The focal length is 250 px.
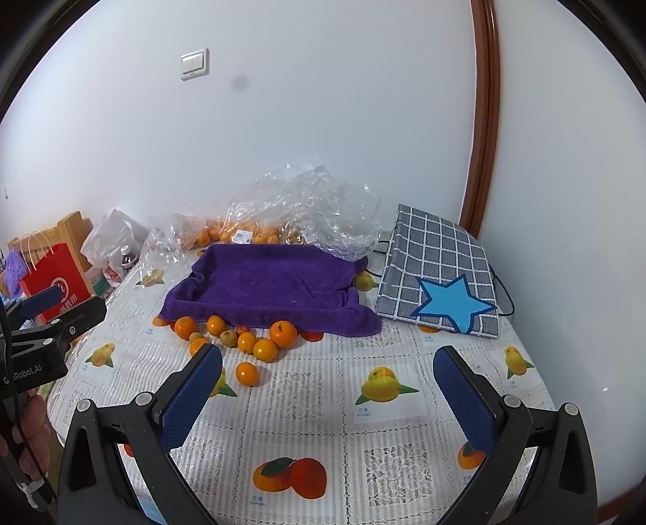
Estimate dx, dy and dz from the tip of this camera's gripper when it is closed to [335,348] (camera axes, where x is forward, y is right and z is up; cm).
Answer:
(24.3, 1.1, -7.7)

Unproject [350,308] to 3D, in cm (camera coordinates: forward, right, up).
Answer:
(39.0, 3.6, -5.3)

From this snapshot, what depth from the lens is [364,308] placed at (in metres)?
0.394

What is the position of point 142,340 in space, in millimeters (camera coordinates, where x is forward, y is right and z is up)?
(350, -338, -119)

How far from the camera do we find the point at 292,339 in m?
0.360

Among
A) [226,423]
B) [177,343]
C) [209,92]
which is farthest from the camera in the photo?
[209,92]

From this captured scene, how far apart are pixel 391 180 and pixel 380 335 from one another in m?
0.455

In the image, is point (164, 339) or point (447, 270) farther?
point (447, 270)

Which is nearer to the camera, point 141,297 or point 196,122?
point 141,297

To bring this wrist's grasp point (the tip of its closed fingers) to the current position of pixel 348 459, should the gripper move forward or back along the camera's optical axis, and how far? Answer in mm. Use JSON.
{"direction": "forward", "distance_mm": 101}

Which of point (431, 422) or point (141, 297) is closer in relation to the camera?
point (431, 422)

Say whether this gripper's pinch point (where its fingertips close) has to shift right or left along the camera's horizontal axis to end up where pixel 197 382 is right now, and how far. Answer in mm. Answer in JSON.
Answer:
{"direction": "left", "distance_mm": 53}

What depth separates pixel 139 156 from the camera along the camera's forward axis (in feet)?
1.850

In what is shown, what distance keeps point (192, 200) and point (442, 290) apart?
73.0 centimetres

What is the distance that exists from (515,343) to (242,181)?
77.3 cm

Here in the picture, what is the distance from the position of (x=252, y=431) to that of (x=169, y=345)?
21.6 cm

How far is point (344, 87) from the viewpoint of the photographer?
504mm

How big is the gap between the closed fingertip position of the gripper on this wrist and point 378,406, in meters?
0.218

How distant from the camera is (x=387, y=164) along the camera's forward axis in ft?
2.048

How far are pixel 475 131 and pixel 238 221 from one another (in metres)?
0.726

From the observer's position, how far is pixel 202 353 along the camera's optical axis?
0.311 feet

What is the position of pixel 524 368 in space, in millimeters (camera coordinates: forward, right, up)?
(304, 337, -161)

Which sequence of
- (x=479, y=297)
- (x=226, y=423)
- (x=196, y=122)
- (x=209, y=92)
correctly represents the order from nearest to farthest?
(x=226, y=423)
(x=479, y=297)
(x=209, y=92)
(x=196, y=122)

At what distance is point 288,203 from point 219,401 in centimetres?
49.5

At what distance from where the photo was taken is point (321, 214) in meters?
0.579

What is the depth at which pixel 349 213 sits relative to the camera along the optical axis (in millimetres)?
540

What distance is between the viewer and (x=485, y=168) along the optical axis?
0.558m
